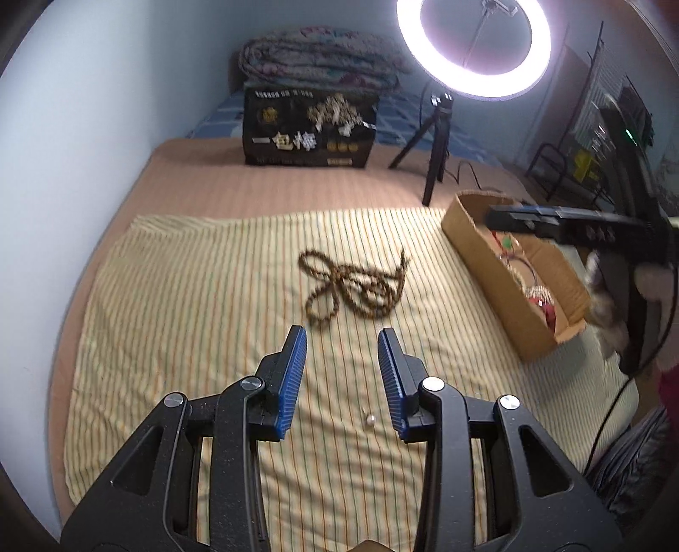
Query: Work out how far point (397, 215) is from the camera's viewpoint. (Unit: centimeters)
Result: Point (397, 215) is at a depth of 39 centimeters.
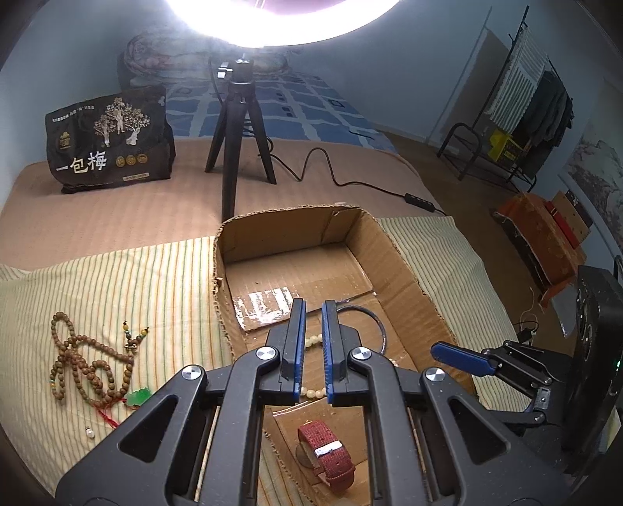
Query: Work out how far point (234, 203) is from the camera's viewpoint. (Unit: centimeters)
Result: Point (234, 203) is at a depth of 29 centimeters.
